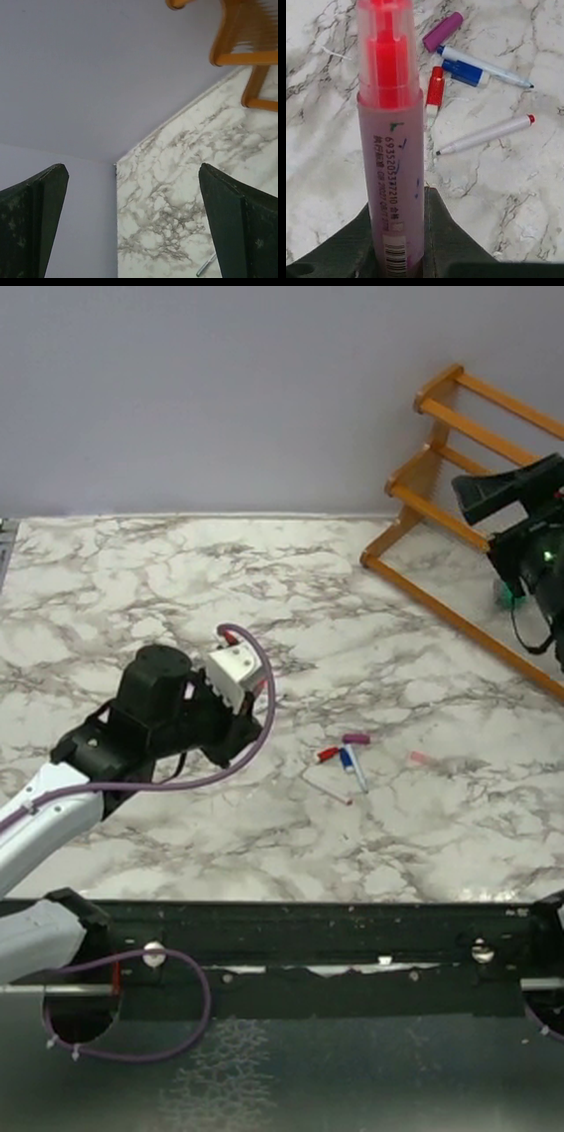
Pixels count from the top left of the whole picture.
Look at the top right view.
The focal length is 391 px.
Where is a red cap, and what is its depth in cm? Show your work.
Location: (435, 87)
Opposite edges: (433, 106), (439, 66)
Size in the image = √((439 − 433)² + (106 − 66)²) = 40 px
Physical size ≈ 3.3 cm
Depth = focal length × physical size / size in the image = 391 × 3.3 / 40 = 32.3 cm
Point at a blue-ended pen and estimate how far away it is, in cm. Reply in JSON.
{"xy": [489, 69], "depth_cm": 32.4}
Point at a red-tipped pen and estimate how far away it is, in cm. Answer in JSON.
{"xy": [483, 134], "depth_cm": 31.6}
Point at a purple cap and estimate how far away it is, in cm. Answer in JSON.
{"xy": [443, 31], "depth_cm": 32.3}
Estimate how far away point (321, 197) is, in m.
0.295
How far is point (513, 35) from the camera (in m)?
0.339
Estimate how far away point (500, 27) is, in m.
0.339
